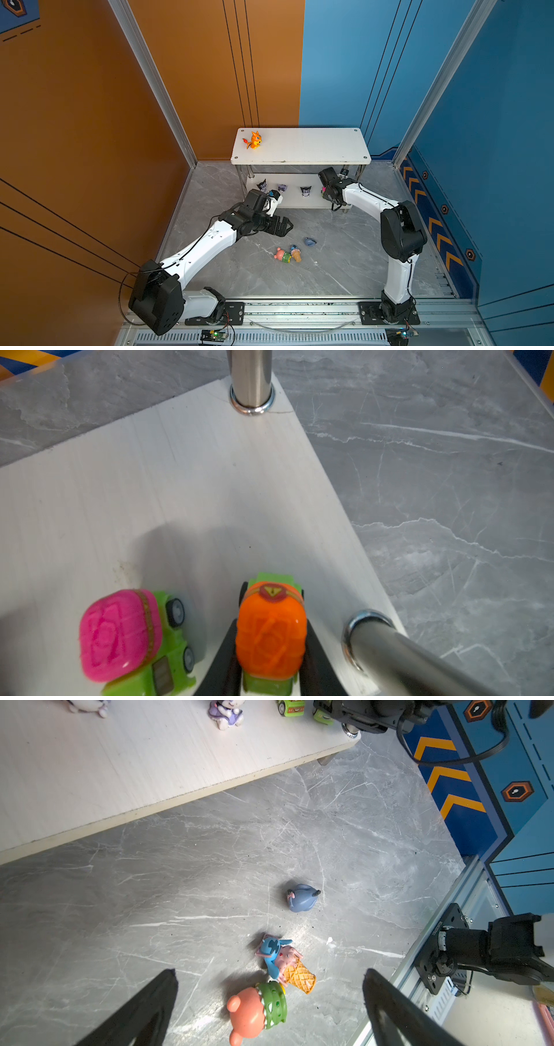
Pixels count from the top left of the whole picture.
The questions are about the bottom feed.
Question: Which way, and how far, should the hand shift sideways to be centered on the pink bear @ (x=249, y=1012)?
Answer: Left: 2 centimeters.

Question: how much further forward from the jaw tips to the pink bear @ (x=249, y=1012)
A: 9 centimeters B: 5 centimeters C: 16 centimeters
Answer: B: 5 centimeters

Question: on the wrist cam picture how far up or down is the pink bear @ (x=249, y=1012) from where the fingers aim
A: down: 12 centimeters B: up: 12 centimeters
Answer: A: down: 12 centimeters

